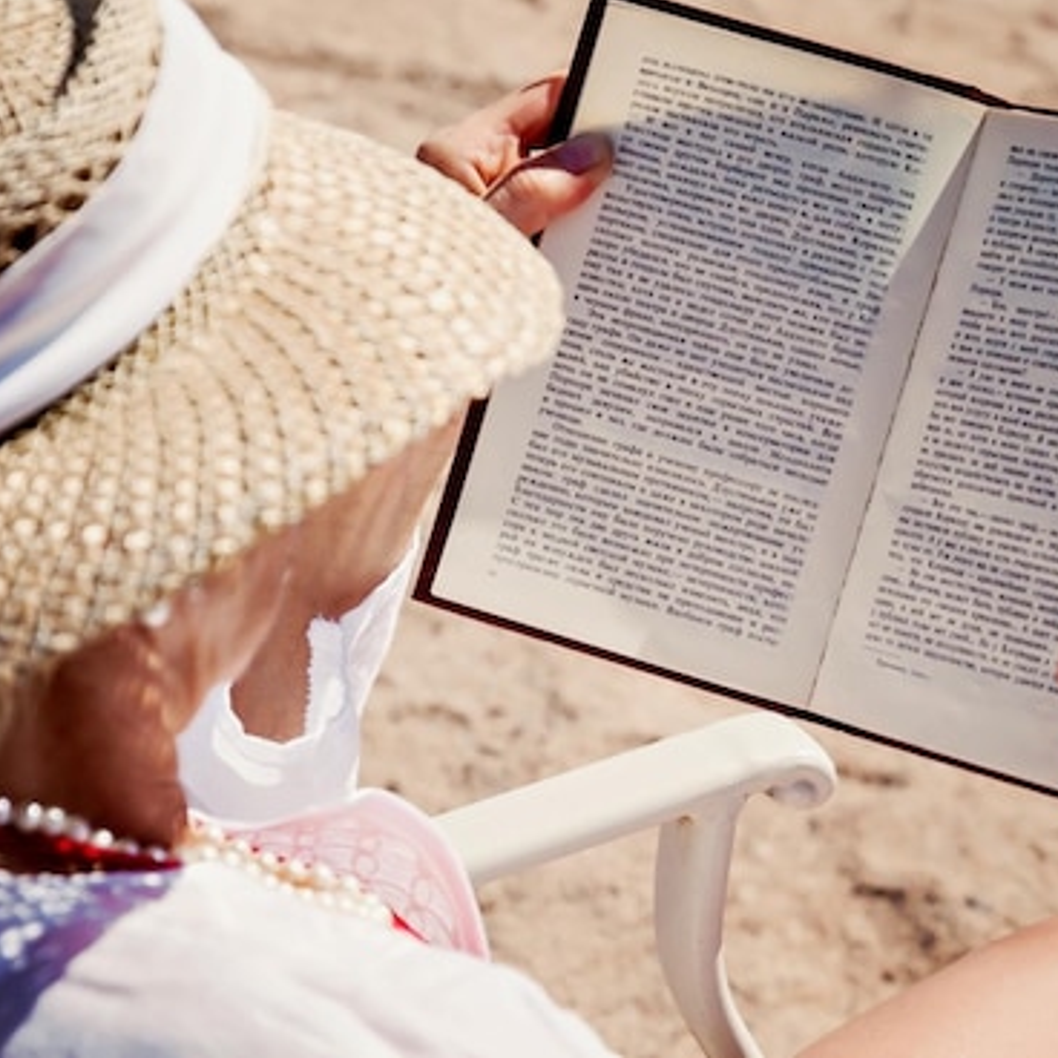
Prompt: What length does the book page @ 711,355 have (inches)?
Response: Estimated 7.9 in.

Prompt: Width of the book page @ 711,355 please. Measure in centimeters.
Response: It measures about 10.9 cm.

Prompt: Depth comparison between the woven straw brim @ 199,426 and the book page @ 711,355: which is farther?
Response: The more distant is the book page.

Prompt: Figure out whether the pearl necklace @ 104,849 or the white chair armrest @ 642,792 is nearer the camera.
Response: Pretty sure it's the pearl necklace.

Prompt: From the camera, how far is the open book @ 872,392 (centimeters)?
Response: Around 87.9 cm.

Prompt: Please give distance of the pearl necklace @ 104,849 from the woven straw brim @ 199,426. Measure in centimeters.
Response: About 12.2 cm.

